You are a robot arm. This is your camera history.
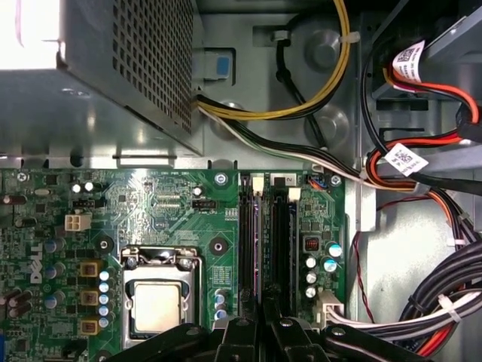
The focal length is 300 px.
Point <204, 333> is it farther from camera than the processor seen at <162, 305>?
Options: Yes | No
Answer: No
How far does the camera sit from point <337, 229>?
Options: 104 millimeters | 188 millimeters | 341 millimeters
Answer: 188 millimeters
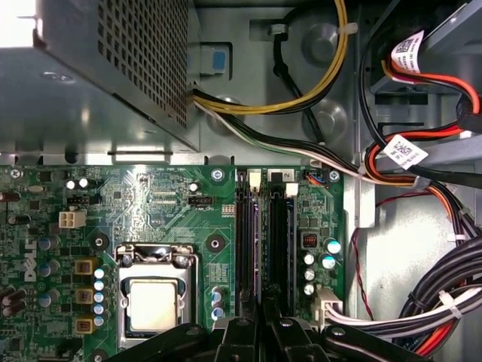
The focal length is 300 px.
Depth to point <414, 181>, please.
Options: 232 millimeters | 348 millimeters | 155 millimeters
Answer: 155 millimeters
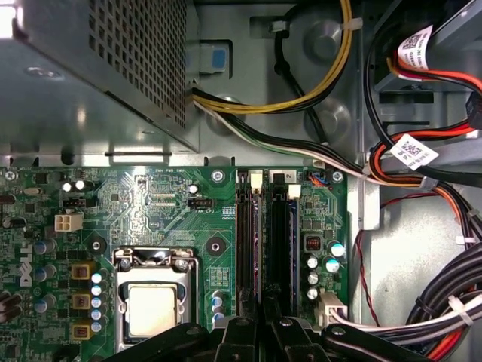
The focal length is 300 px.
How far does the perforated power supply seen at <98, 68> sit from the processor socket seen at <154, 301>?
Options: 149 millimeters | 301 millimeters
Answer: 149 millimeters
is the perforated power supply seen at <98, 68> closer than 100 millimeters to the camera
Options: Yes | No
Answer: Yes
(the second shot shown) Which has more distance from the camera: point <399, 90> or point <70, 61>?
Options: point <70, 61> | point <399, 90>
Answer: point <399, 90>
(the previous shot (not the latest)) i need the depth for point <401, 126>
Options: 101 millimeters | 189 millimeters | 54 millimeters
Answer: 189 millimeters
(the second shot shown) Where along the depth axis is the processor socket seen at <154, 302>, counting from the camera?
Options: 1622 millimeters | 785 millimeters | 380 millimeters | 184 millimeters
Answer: 184 millimeters
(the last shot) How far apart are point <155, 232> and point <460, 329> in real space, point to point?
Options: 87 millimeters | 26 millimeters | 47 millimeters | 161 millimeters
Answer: 161 millimeters
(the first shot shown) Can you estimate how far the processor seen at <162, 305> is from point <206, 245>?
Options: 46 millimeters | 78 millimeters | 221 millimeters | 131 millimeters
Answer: 46 millimeters
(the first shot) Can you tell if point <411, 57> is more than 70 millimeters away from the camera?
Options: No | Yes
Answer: Yes
